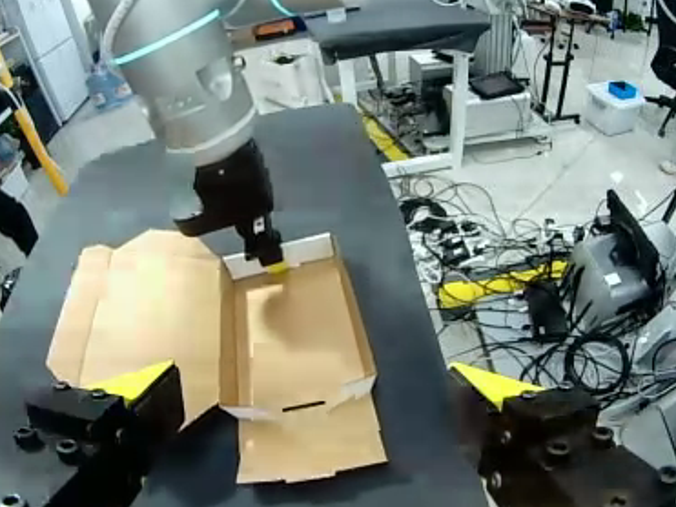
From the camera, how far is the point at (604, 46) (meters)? 3.26 meters
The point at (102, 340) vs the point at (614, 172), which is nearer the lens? The point at (102, 340)
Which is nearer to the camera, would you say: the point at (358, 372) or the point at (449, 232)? The point at (358, 372)
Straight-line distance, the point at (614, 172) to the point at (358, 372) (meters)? 2.11 meters
